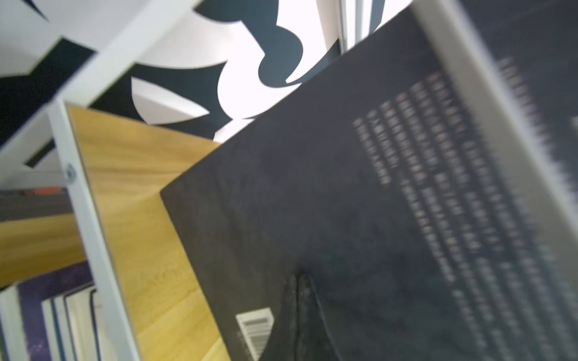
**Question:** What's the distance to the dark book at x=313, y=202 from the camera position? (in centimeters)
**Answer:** Its depth is about 8.4 cm.

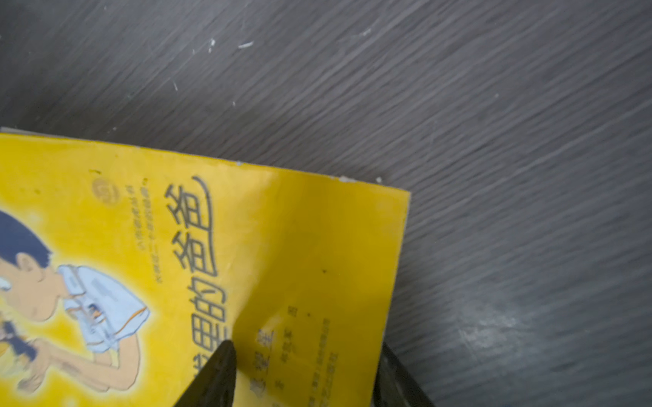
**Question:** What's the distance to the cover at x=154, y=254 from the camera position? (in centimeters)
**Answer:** Its depth is about 9.1 cm.

